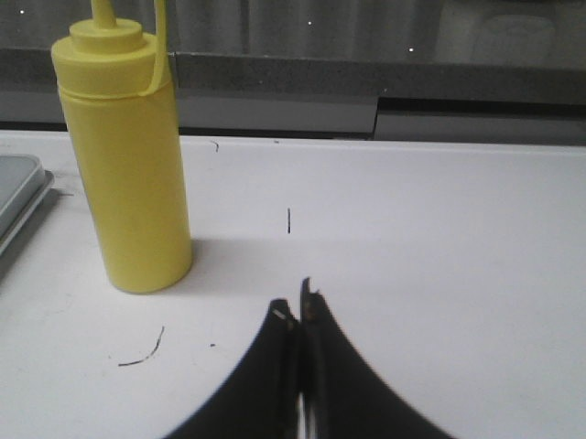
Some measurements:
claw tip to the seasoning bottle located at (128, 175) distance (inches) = 7.3
